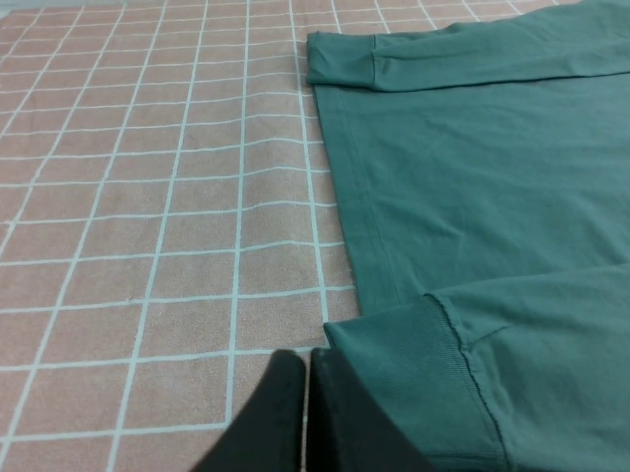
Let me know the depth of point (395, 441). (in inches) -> approx. 3.2 in
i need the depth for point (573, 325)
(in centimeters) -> approx. 29.9 cm
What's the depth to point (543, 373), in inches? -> approx. 10.8 in
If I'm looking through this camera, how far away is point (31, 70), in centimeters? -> approx. 56.1 cm
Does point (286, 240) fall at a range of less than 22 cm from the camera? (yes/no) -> no
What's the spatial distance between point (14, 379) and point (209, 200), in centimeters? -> approx. 16.2 cm
